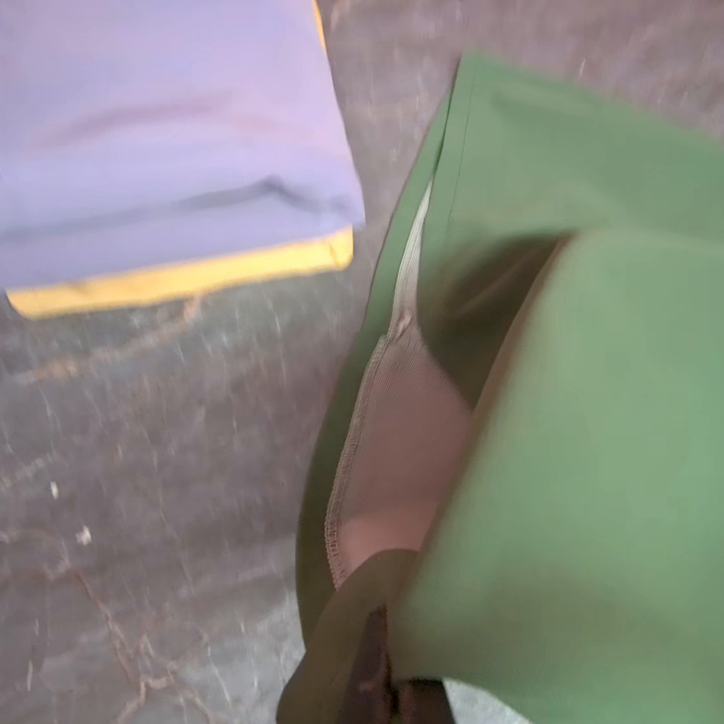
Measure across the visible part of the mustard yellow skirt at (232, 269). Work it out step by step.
Real size ~ 19.0 cm
Opposite edges: (15, 309), (352, 248)
Size in the image = sqrt((352 - 15)**2 + (309 - 248)**2) = 342 px
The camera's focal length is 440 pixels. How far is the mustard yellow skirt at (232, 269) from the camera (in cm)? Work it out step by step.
Depth = focal length * real size / size in the image = 440 * 19.0 / 342 = 24.4 cm
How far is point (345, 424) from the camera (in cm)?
24.0
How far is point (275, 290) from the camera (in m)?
0.270
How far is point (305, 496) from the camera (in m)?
0.228
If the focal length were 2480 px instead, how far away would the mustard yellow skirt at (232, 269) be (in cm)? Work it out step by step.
Depth = focal length * real size / size in the image = 2480 * 19.0 / 342 = 137.8 cm
